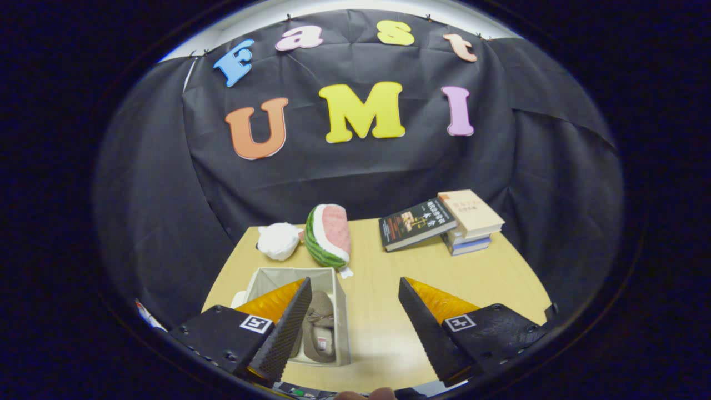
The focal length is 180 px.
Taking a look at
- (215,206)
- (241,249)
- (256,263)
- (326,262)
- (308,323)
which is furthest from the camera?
(215,206)

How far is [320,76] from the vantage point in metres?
0.59

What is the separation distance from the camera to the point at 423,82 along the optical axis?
62.1 cm

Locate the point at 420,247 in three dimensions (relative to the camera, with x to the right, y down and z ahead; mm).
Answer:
(219, 189, 615)

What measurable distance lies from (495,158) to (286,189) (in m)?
1.20

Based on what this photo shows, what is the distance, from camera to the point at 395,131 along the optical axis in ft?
2.45

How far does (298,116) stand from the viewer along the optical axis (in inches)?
26.94

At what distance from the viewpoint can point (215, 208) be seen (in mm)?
788

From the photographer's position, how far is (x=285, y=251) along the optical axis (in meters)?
0.56

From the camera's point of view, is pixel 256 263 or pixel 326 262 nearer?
pixel 326 262

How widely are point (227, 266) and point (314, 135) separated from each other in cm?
76.1

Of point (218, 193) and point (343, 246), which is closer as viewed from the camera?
point (343, 246)

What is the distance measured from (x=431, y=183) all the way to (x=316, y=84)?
0.80m

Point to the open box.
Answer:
(341,311)

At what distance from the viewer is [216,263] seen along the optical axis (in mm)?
735

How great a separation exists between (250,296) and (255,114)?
0.85 meters

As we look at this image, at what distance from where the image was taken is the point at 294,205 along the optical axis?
0.88m

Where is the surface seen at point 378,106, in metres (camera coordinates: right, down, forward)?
(0.079, -0.488, 0.686)
